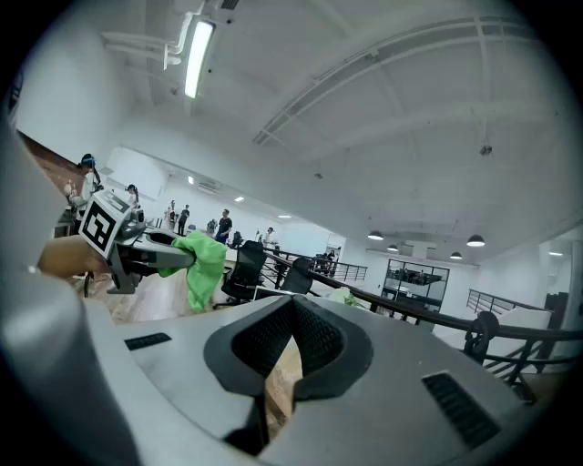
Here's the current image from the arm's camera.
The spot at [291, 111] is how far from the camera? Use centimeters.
approximately 203.7cm
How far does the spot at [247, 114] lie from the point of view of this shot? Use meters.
approximately 2.370m
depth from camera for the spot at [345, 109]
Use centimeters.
approximately 188.2cm
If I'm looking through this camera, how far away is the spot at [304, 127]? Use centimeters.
approximately 258.4cm
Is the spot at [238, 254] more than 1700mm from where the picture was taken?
yep
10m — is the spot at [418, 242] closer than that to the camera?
yep
